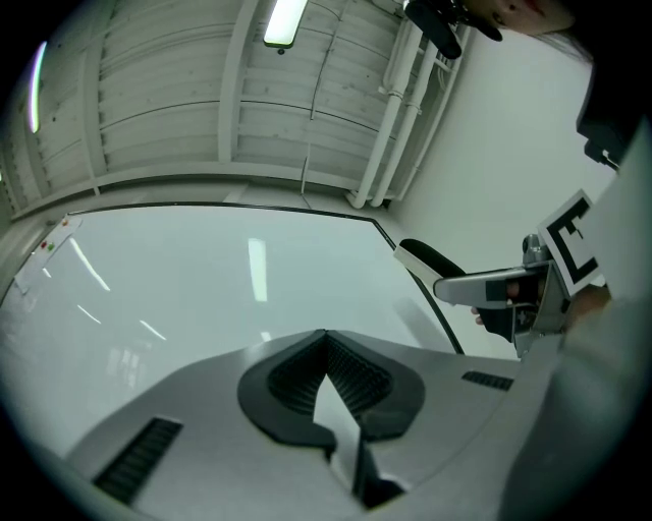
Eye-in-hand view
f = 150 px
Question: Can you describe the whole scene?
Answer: The camera looks up through a wide round lens past a grey gripper body with a black part in the middle. Behind it is a shiny white board with a dark frame, reflecting the lights, under a pale ceiling with beams and white pipes. On the right, a person is partly visible, along with a hand on a grey and black device.

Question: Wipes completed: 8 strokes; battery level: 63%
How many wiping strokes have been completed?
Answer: 8 strokes

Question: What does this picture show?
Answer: A fisheye view from a gripper camera shows a large glossy white board, a white ceiling with beams and lights, and part of a person holding a device with a black-and-white marker on it.

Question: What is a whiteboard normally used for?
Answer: It is used for writing or drawing with markers that can be wiped off.

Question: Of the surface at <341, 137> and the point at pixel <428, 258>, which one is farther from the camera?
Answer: surface at <341, 137>

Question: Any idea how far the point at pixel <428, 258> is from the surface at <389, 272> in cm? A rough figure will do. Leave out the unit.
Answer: 14

